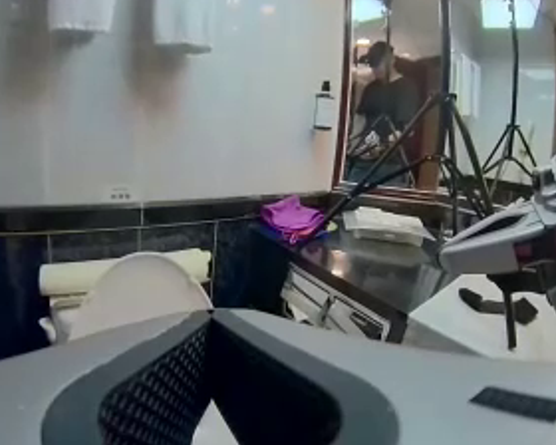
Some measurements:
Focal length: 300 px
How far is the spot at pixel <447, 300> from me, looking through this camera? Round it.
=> Around 63 centimeters.
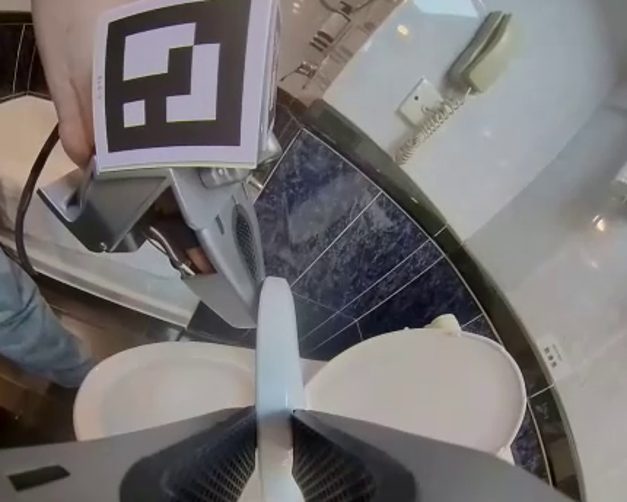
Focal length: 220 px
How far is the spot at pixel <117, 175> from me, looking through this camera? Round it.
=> Around 7 centimeters.
